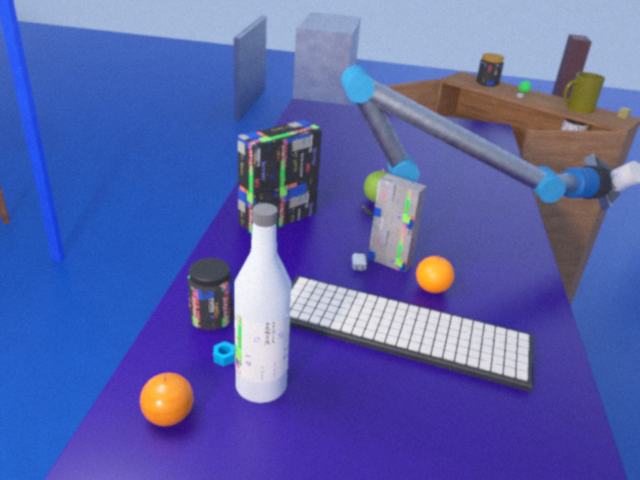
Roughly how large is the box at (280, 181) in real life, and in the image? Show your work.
Actual size ≈ 21.2 cm
Endpoints: (280, 126), (280, 225)
Apparent size = 225 - 126 = 99 px
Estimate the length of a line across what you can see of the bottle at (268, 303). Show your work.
Actual size ≈ 7.3 cm
Endpoints: (235, 303), (290, 303)
Apparent size = 290 - 235 = 55 px
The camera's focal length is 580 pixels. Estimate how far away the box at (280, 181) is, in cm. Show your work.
Distance = focal length · actual size / apparent size = 580 · 21.2 / 99 = 124.2 cm
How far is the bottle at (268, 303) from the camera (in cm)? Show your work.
Distance = focal length · actual size / apparent size = 580 · 7.3 / 55 = 77.0 cm
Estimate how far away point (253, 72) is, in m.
3.995
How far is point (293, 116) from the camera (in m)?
1.848
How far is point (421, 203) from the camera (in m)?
1.092
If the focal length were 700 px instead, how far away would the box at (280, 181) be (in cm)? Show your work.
Distance = focal length · actual size / apparent size = 700 · 21.2 / 99 = 149.9 cm
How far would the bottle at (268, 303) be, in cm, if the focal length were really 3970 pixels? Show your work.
Distance = focal length · actual size / apparent size = 3970 · 7.3 / 55 = 526.9 cm
